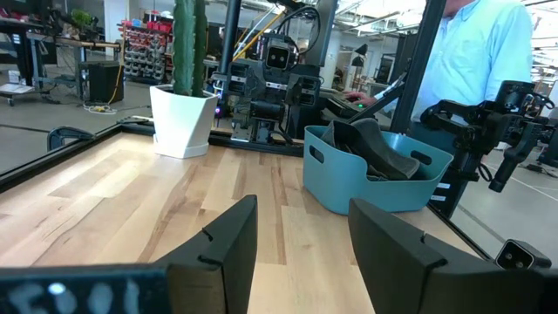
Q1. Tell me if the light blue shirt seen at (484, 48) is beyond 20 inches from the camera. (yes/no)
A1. yes

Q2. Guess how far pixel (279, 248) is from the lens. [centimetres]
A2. 37.9 centimetres

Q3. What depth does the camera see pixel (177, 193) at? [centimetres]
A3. 47.3 centimetres

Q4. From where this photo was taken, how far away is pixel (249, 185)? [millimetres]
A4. 545 millimetres

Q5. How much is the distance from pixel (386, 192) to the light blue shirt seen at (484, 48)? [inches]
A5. 30.5 inches

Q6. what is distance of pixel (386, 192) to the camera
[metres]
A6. 0.498 metres

